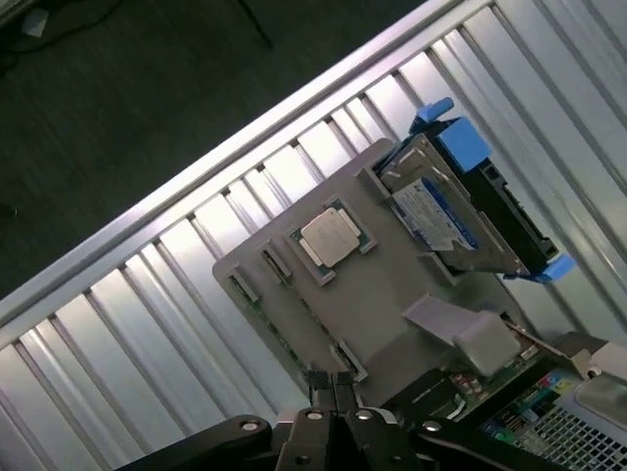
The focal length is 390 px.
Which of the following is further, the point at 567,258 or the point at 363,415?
the point at 567,258

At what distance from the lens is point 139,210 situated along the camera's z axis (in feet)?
1.198

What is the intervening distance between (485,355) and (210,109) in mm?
1191

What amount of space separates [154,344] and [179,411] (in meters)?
0.067

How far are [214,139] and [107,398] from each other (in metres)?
0.984

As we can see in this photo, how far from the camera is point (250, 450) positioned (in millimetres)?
95

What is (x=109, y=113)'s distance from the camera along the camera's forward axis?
4.024 feet

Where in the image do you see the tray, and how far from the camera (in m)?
[392, 295], 0.359 m

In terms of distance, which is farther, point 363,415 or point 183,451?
point 363,415

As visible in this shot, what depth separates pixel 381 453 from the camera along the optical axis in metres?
0.085

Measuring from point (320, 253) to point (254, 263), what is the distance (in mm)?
63

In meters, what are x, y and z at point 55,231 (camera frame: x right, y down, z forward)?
(-0.798, -0.012, 1.190)

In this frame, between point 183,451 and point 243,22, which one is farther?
point 243,22

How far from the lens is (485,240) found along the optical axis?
232 mm

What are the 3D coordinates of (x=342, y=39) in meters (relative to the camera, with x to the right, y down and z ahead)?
(0.093, -0.635, 1.261)

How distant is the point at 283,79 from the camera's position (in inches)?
49.01

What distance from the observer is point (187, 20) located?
1254 mm

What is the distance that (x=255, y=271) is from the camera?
0.357 m
